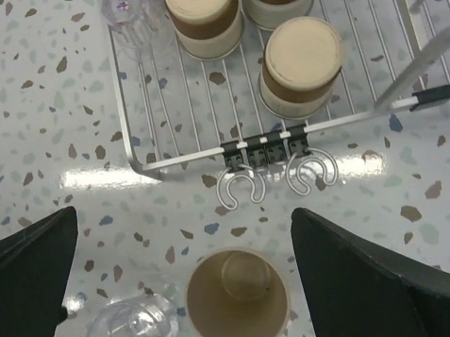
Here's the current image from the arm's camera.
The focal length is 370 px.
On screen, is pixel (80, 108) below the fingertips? No
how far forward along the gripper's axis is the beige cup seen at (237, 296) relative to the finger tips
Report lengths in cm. ~8.2 centimeters
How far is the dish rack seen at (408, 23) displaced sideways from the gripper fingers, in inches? Right by 5.5 inches
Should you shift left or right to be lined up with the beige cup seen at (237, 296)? Right
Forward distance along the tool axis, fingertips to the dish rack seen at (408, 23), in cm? ~13.8 centimeters
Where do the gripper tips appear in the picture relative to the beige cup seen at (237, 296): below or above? Above
